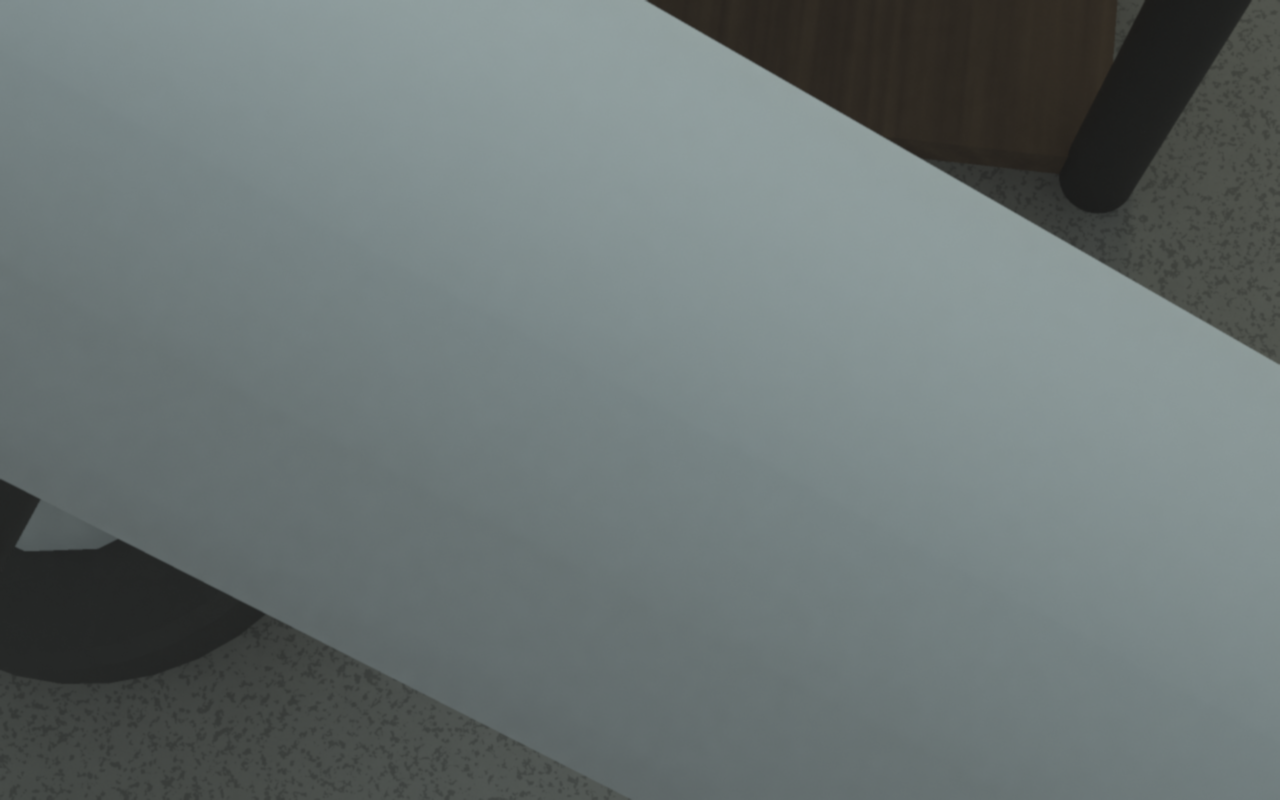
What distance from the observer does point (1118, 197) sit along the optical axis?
1.766 ft

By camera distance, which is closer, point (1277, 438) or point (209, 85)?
point (209, 85)

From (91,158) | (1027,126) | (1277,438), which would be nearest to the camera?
(91,158)

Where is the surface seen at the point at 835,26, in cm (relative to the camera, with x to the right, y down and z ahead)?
(5.3, -10.2, 55.1)

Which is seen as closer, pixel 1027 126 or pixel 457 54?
pixel 457 54

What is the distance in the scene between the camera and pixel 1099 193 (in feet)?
1.755

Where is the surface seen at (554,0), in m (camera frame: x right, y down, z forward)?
(-0.009, -0.040, 0.203)

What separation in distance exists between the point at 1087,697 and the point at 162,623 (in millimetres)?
331

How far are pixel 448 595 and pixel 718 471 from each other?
30 millimetres

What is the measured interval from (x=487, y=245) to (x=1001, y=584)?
0.196ft

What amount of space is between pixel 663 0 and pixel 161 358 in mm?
383

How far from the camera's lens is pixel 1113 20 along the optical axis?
0.550 m

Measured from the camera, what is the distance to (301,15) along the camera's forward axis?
0.618 feet

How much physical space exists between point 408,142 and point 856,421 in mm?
51

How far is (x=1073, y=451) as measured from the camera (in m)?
0.201

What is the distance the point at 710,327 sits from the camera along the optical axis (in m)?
0.193

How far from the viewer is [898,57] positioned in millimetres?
548

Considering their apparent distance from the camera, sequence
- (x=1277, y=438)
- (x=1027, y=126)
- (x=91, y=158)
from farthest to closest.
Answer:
(x=1027, y=126)
(x=1277, y=438)
(x=91, y=158)

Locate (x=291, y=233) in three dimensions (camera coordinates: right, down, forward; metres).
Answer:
(-0.032, -0.015, 0.186)

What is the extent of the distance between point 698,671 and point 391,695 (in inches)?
12.95

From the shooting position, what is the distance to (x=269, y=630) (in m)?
0.522

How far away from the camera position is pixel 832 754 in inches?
8.00

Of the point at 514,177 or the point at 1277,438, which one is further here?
the point at 1277,438
